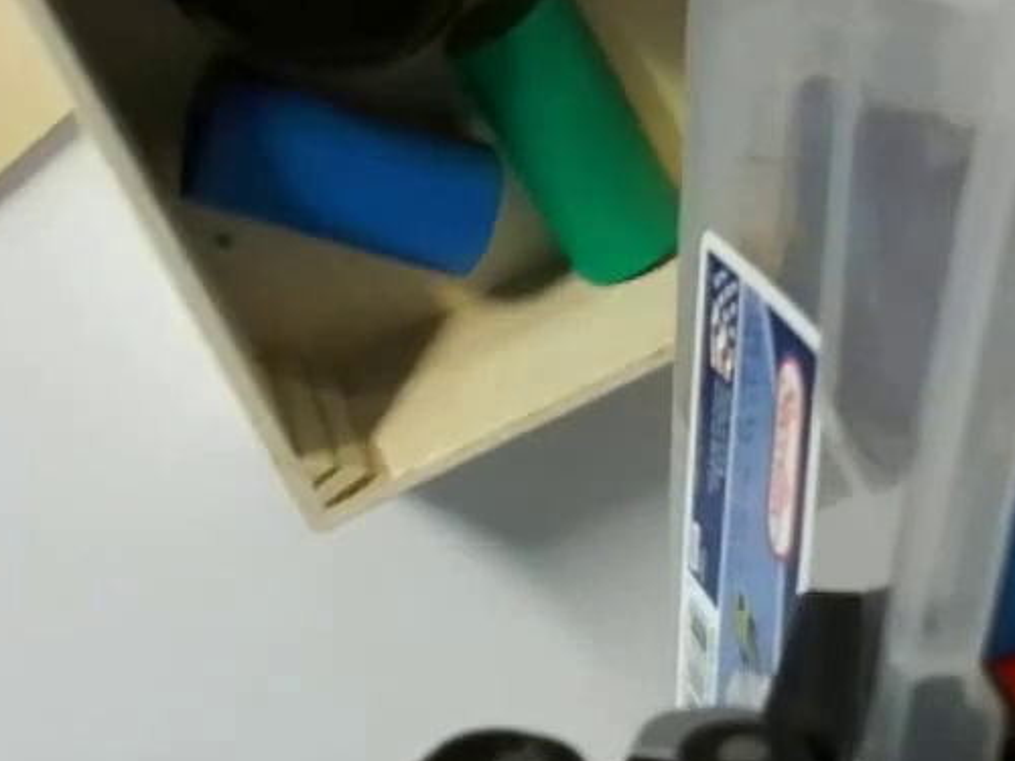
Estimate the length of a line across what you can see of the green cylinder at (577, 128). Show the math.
Physical size: about 2.8 cm
Endpoints: (511, 166), (626, 101)
Size in the image = sqrt((626 - 511)^2 + (166 - 101)^2) = 132 px
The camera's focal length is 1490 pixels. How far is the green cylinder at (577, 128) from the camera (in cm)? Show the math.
Distance = focal length * physical size / size in the image = 1490 * 2.8 / 132 = 31.6 cm
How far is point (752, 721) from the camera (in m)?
0.130
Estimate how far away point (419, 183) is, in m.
0.301
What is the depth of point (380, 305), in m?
0.339
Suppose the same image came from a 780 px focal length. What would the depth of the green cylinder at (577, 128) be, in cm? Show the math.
Distance = focal length * physical size / size in the image = 780 * 2.8 / 132 = 16.5 cm
